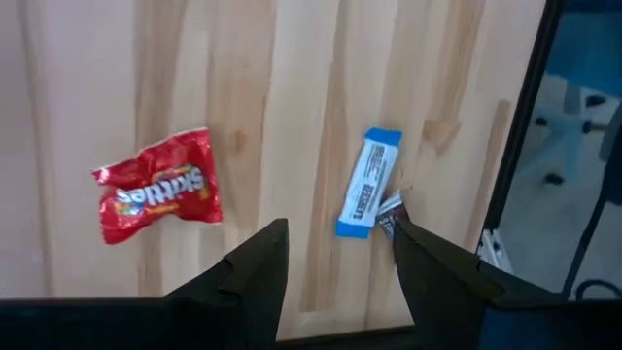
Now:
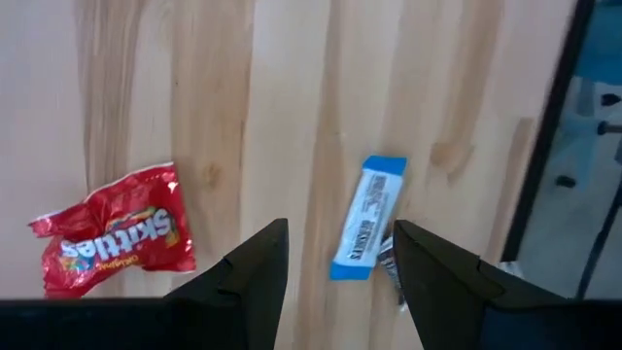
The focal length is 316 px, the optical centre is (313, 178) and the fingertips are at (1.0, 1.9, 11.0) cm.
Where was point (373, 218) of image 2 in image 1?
[373, 183]
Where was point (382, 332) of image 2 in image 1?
[379, 289]
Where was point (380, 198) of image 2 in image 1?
[379, 165]
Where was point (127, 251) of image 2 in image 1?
[170, 199]
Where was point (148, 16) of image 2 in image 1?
[192, 5]
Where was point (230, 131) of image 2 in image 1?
[254, 104]
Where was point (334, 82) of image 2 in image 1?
[342, 65]
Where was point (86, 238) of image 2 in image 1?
[136, 187]
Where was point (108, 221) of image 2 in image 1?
[154, 173]
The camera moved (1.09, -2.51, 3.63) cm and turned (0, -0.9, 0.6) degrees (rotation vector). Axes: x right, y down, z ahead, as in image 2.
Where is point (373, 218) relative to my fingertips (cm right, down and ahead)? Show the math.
In image 1: (373, 183)
Lens distortion: small
Without the rotation = (373, 183) rotated by (0, 0.9, -0.6) degrees = (378, 182)
Shift in y = 182 − 218 = -36 px
Pixels from centre = 182 − 178 = 4 px
Depth = (focal length × move down − pixels from centre × move ahead) ÷ shift = (316 × (-2.51) − 4 × 3.63) ÷ (-36) = (-793.16 − 14.52) ÷ (-36) = -807.68 ÷ (-36) = 22.4 cm
Right of the camera = (x − centre x) × depth ÷ focal length = (373 − 313) × 22.4 ÷ 316 = 4.3 cm
Down from the camera = (y − centre y) × depth ÷ focal length = (218 − 178) × 22.4 ÷ 316 = 2.8 cm
Offset = (right, down, depth) − fingertips = (4.3, 2.8, 22.4) − (1.0, 1.9, 11.0) = (3.3, 0.9, 11.4) cm
Between the fingers? no
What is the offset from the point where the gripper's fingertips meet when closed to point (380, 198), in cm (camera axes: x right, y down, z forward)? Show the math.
In image 1: (379, 165)
Lens distortion: small
Without the rotation = (379, 165) rotated by (0, 0.9, -0.6) degrees = (384, 164)
Shift in y = 164 − 198 = -34 px
Pixels from centre = 164 − 178 = -14 px
Depth = (focal length × move down − pixels from centre × move ahead) ÷ shift = (316 × (-2.51) − (-14) × 3.63) ÷ (-34) = (-793.16 − (-50.82)) ÷ (-34) = -742.34 ÷ (-34) = 21.8 cm
Right of the camera = (x − centre x) × depth ÷ focal length = (380 − 313) × 21.8 ÷ 316 = 4.6 cm
Down from the camera = (y − centre y) × depth ÷ focal length = (198 − 178) × 21.8 ÷ 316 = 1.4 cm
Offset = (right, down, depth) − fingertips = (4.6, 1.4, 21.8) − (1.0, 1.9, 11.0) = (3.6, -0.5, 10.8) cm
Between the fingers? no
